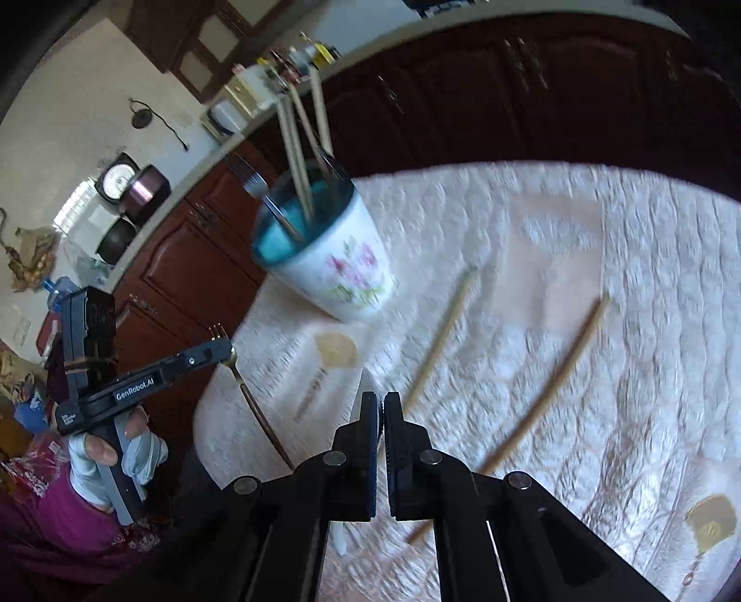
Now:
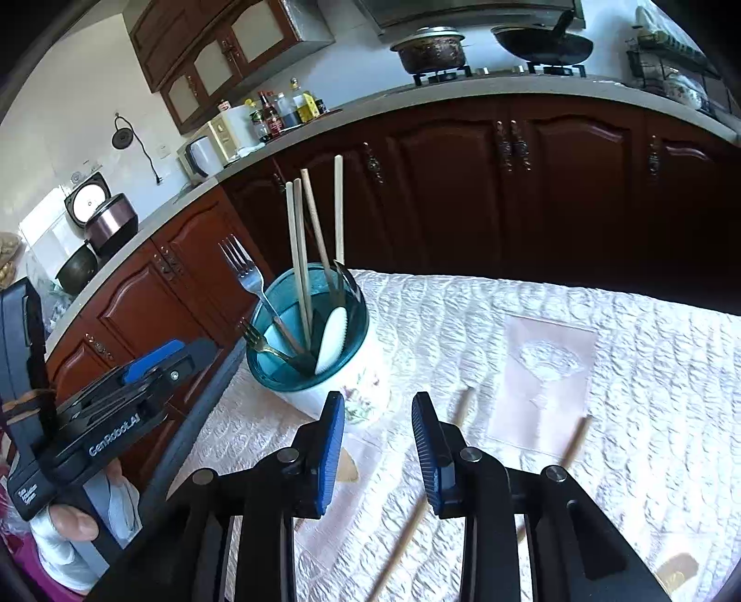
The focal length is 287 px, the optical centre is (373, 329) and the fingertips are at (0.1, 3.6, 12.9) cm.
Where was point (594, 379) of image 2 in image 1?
[608, 256]
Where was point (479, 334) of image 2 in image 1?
[480, 214]
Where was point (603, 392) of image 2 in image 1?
[620, 270]
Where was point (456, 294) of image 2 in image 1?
[456, 180]
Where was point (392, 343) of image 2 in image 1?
[398, 235]
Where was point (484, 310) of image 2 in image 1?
[484, 191]
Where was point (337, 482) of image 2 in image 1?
[337, 370]
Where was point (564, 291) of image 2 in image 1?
[566, 167]
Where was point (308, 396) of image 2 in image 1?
[301, 269]
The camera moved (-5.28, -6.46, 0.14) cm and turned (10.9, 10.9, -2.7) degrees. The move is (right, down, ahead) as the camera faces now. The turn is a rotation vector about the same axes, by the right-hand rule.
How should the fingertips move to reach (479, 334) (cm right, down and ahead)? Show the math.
Same point in image 1: (480, 214)
Lens distortion: too large to triangulate
Depth ≈ 28.9 cm
Right of the camera ≈ 11.3 cm
Down from the camera ≈ 0.6 cm
From the fingertips = (right, down, depth) - fingertips = (11.3, 0.6, 28.9) - (0.1, 3.6, 12.9) = (11.2, -3.0, 16.0) cm
If I closed now, would that point be between the fingertips? no
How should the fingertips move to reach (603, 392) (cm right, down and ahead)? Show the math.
Same point in image 1: (620, 270)
Lens distortion: too large to triangulate
Depth ≈ 20.4 cm
Right of the camera ≈ 22.1 cm
Down from the camera ≈ 6.1 cm
From the fingertips = (right, down, depth) - fingertips = (22.1, 6.1, 20.4) - (0.1, 3.6, 12.9) = (22.0, 2.5, 7.5) cm
If I closed now, would that point be between the fingertips? no
